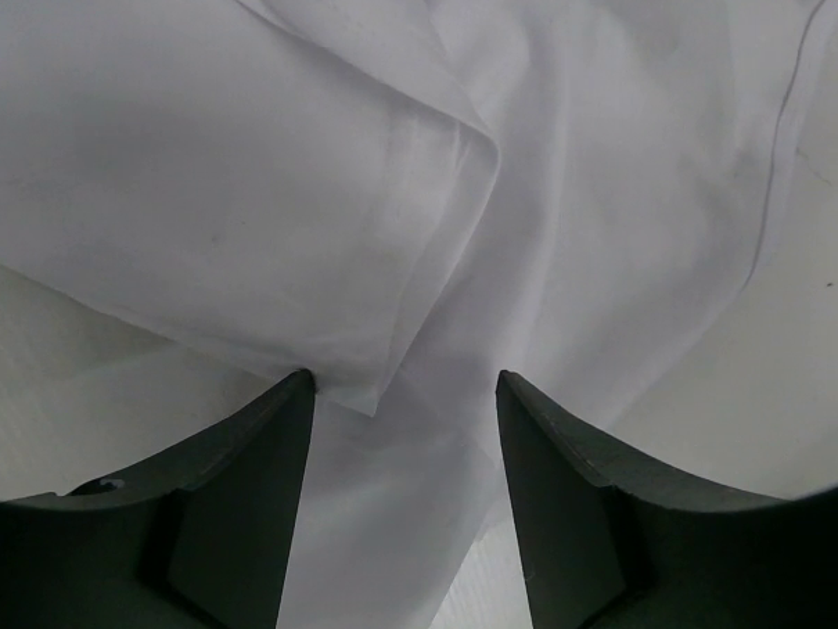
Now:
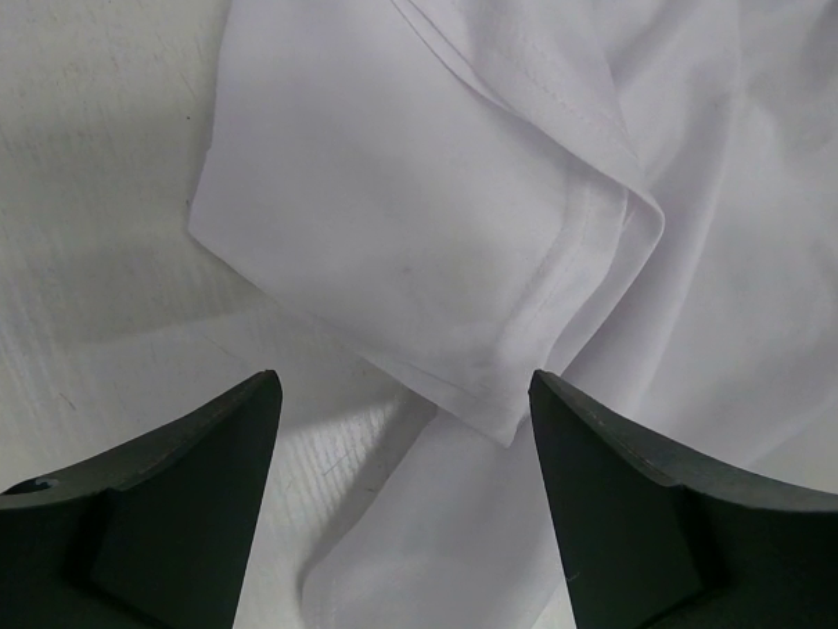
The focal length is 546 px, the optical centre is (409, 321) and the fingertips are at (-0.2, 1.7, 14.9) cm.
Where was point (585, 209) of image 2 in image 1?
[412, 142]
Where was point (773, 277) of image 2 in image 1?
[644, 199]
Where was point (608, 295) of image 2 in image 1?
[456, 235]
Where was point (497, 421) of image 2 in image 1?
[358, 390]
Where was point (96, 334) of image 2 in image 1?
out of view
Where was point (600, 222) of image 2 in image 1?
[431, 155]
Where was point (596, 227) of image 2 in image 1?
[426, 161]
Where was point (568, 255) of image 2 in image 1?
[399, 194]
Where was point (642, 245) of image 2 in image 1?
[484, 177]
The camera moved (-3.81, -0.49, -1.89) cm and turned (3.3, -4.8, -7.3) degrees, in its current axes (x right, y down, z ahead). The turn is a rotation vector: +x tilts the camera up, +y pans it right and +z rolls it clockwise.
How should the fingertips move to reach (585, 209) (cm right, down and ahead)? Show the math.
Same point in image 1: (412, 142)
Lens distortion: small
Without the rotation = (412, 142) rotated by (-3.3, 4.8, 7.3) degrees = (478, 180)
Shift in x = 478 − 585 = -107 px
Pixels from centre = 478 − 409 = 69 px
Depth = (focal length × move right − pixels from centre × move ahead) / shift = (546 × (-3.81) − 69 × (-1.89)) / (-107) = (-2080.26 − (-130.41)) / (-107) = -1949.85 / (-107) = 18.2 cm
Right of the camera = (x − centre x) × depth / focal length = (585 − 409) × 18.2 / 546 = 5.9 cm
Down from the camera = (y − centre y) × depth / focal length = (209 − 321) × 18.2 / 546 = -3.7 cm
Offset = (right, down, depth) − fingertips = (5.9, -3.7, 18.2) − (-0.2, 1.7, 14.9) = (6.1, -5.4, 3.3) cm
Between the fingers? no
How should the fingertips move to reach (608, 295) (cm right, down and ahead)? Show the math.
Same point in image 1: (456, 235)
Lens distortion: small
Without the rotation = (456, 235) rotated by (-3.3, 4.8, 7.3) degrees = (511, 276)
Shift in x = 511 − 608 = -97 px
Pixels from centre = 511 − 409 = 102 px
Depth = (focal length × move right − pixels from centre × move ahead) / shift = (546 × (-3.81) − 102 × (-1.89)) / (-97) = (-2080.26 − (-192.78)) / (-97) = -1887.48 / (-97) = 19.5 cm
Right of the camera = (x − centre x) × depth / focal length = (608 − 409) × 19.5 / 546 = 7.1 cm
Down from the camera = (y − centre y) × depth / focal length = (295 − 321) × 19.5 / 546 = -0.9 cm
Offset = (right, down, depth) − fingertips = (7.1, -0.9, 19.5) − (-0.2, 1.7, 14.9) = (7.3, -2.6, 4.6) cm
Between the fingers? no
